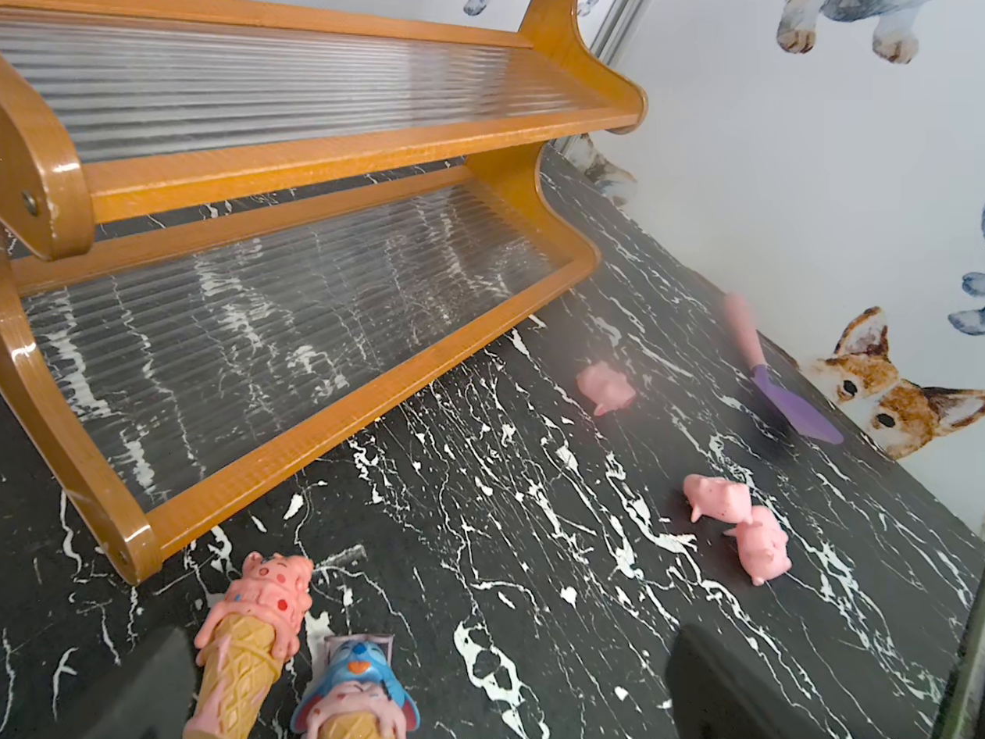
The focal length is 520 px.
Query: How far must the end effector move forward until its tips are level with the pink pig at pixel column 758, row 533? Tell me briefly.
Result: 217 mm ahead.
Query: How far left or right should I steer the arm to line up with the pink pig at pixel column 758, row 533? Tell me briefly.
Result: Approximately 232 mm to the right.
